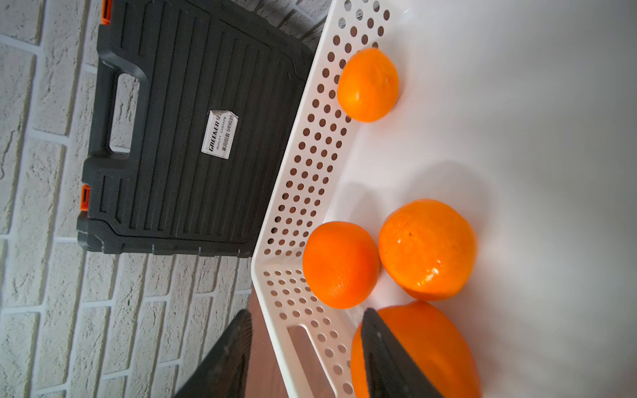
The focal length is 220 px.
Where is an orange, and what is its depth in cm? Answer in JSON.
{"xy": [368, 83], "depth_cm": 18.5}
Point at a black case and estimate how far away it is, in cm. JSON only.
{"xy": [173, 199], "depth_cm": 33.0}
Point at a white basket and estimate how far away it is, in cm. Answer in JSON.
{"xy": [489, 122], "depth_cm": 15.0}
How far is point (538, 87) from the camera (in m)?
0.132
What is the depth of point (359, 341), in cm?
15.5
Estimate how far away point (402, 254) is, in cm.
14.8
